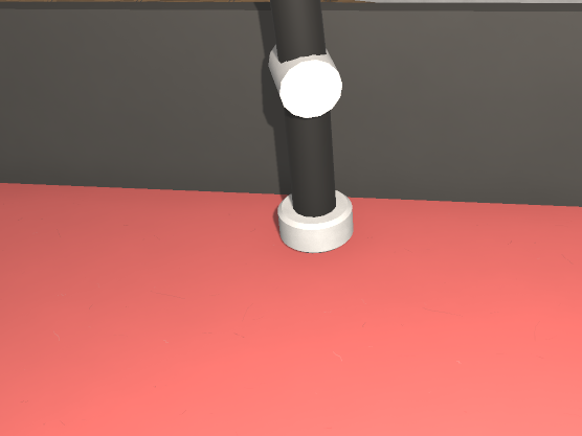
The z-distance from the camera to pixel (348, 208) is 94 centimeters.
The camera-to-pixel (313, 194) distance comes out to 92 centimeters.
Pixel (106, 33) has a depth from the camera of 97 centimeters.
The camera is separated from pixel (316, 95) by 85 centimeters.
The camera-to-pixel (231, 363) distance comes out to 82 centimeters.
